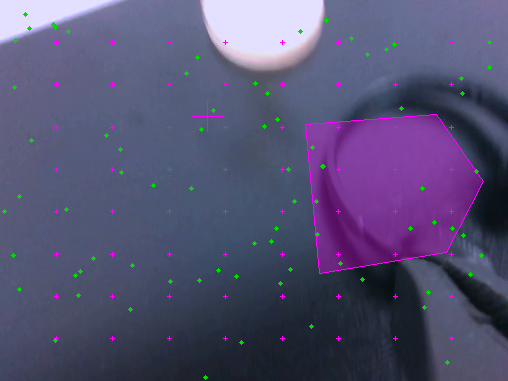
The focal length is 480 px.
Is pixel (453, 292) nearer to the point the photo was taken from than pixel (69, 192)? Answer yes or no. yes
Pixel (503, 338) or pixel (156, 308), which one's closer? Out of pixel (156, 308) and pixel (503, 338), closest to the camera is pixel (503, 338).
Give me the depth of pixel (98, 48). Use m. Measured from the camera, pixel (98, 48) is 0.465 m away.
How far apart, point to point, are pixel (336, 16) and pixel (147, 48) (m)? A straight line from pixel (336, 16) to pixel (147, 48) would be 0.184 m long.
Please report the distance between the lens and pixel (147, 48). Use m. The estimated depth of pixel (147, 48) from the camera is 0.462 m.
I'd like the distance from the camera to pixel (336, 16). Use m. The camera depth at pixel (336, 16) is 0.469 m.
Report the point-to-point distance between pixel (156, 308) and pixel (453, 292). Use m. Measured point to point, pixel (156, 308) and pixel (453, 292) are 0.270 m apart.
